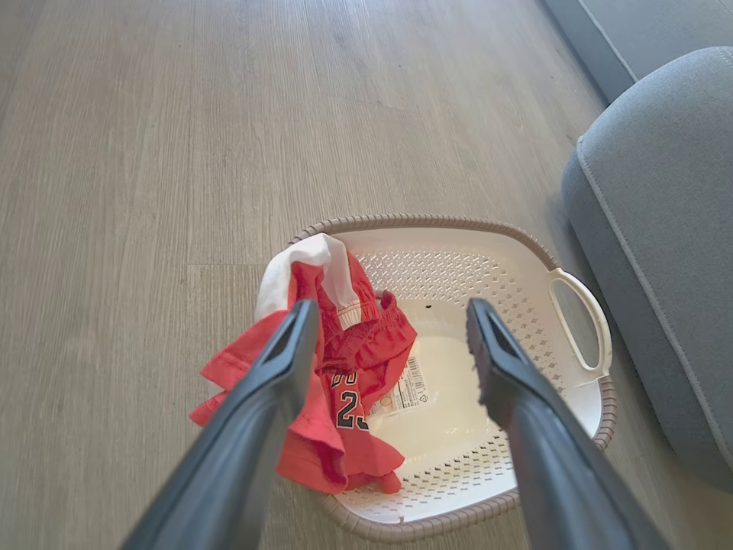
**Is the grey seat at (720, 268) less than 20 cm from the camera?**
No

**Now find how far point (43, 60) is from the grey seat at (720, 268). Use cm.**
85.0

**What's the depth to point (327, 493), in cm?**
21.9

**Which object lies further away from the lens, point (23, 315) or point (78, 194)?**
point (78, 194)

